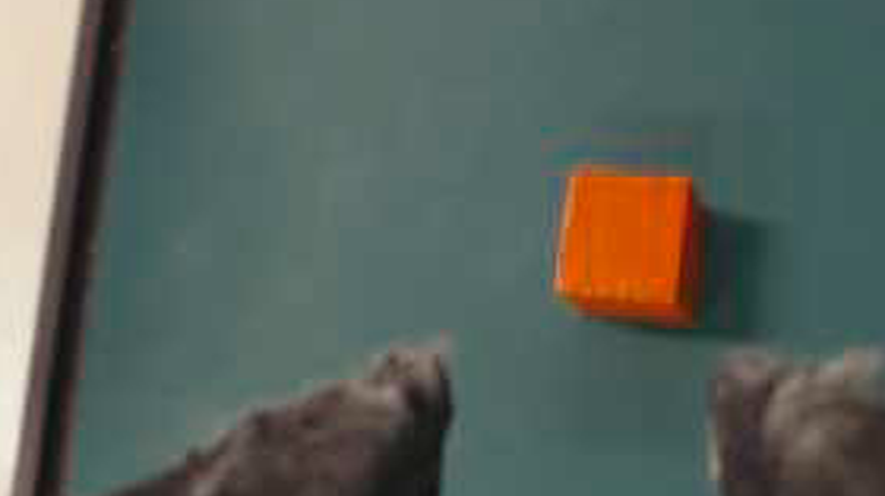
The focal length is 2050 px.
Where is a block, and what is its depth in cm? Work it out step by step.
Position in the image: (624, 241)
Endpoints: (623, 321), (635, 176)
Span in the image = √((635 − 623)² + (321 − 176)²) = 145 px
Actual span ≈ 2.9 cm
Distance = focal length × actual span ÷ span in the image = 2050 × 2.9 ÷ 145 = 41.0 cm
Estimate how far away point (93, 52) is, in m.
0.46
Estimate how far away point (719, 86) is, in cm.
42.1
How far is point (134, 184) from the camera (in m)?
0.45
